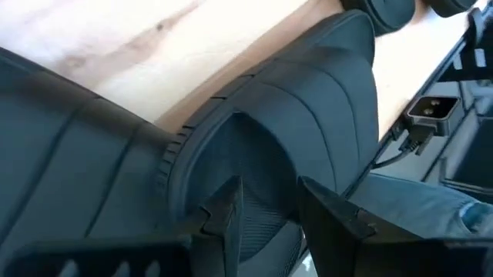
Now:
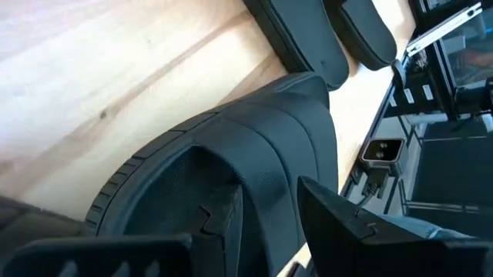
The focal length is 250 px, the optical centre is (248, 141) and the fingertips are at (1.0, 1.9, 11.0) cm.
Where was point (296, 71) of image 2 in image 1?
[351, 8]
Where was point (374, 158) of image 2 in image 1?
[421, 114]
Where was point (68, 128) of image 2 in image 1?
[129, 34]
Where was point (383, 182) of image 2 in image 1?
[425, 140]
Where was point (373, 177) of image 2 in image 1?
[415, 134]
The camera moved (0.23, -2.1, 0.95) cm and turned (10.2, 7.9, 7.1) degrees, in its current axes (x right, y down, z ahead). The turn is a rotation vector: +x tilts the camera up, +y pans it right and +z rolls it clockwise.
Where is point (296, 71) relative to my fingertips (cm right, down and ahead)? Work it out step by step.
In image 1: (351, 8)
Lens distortion: small, but there's too little parallax to triangulate reliably
Estimated depth ≈ 25.5 cm
Right of the camera = (x − centre x) × depth ÷ focal length = (296 − 248) × 25.5 ÷ 250 = 4.9 cm
Down from the camera = (y − centre y) × depth ÷ focal length = (71 − 141) × 25.5 ÷ 250 = -7.1 cm
From the fingertips = (right, down, depth) − fingertips = (4.9, -7.1, 25.5) − (1.0, 1.9, 11.0) = (3.9, -9.0, 14.5) cm
Between the fingers? no
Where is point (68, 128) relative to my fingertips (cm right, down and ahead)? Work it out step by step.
In image 1: (129, 34)
Lens distortion: small
Without the rotation = (129, 34) rotated by (-10.2, -7.9, -7.1) degrees = (81, 95)
Disparity in y = 95 − 128 = -33 px
Pixels from centre = 95 − 141 = -46 px
Depth = (focal length × move down − pixels from centre × move ahead) ÷ disparity = (250 × (-2.1) − (-46) × 0.95) ÷ (-33) = (-525 − (-43.7)) ÷ (-33) = -481.3 ÷ (-33) = 14.6 cm
Right of the camera ≈ -10.7 cm
Down from the camera ≈ -0.8 cm
From the fingertips = (right, down, depth) − fingertips = (-10.7, -0.8, 14.6) − (1.0, 1.9, 11.0) = (-11.7, -2.7, 3.6) cm
Between the fingers? no
